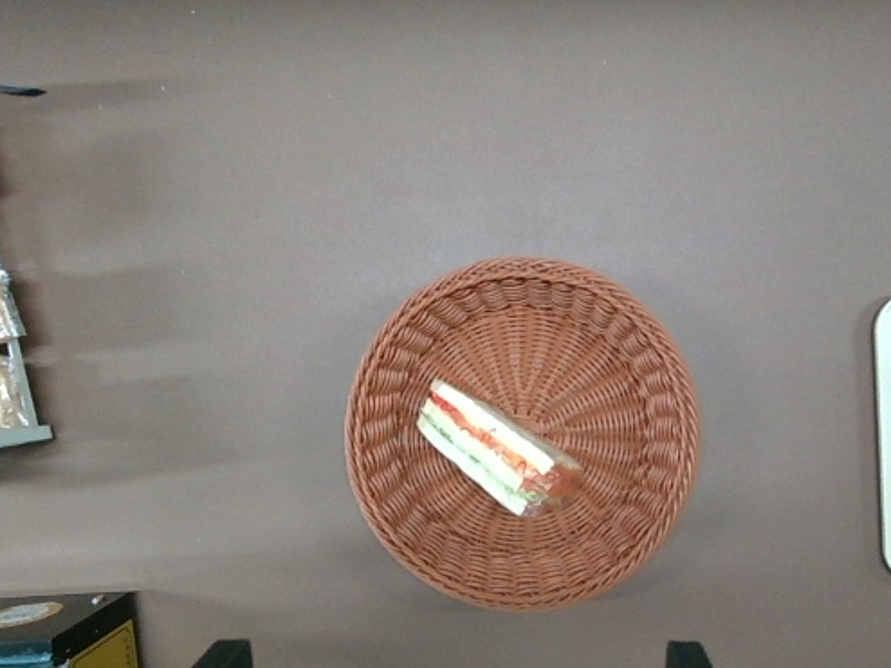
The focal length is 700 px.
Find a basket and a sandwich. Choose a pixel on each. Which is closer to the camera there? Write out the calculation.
Basket: at (410, 340), depth ≈ 58.9 cm
Sandwich: at (496, 450), depth ≈ 52.7 cm
Depths: 52.7 < 58.9
Closer: sandwich
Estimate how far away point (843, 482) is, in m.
0.64
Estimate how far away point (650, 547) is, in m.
0.59
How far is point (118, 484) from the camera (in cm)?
63.8
